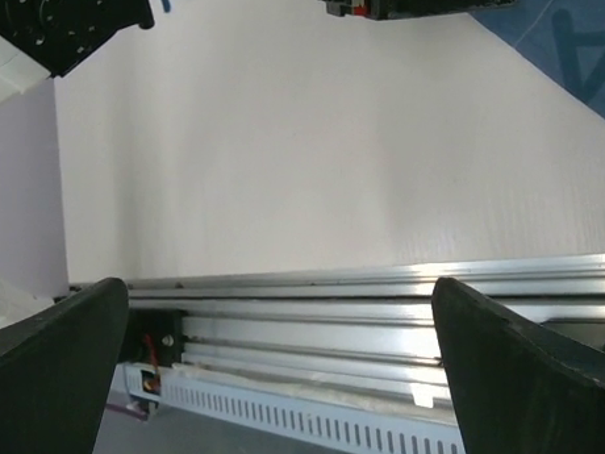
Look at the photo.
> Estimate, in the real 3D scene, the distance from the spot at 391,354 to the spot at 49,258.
28.1 inches
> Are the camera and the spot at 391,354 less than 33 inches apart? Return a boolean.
true
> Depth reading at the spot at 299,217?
18.7 inches
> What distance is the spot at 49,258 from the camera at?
35.5 inches
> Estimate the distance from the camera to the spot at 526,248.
13.3 inches
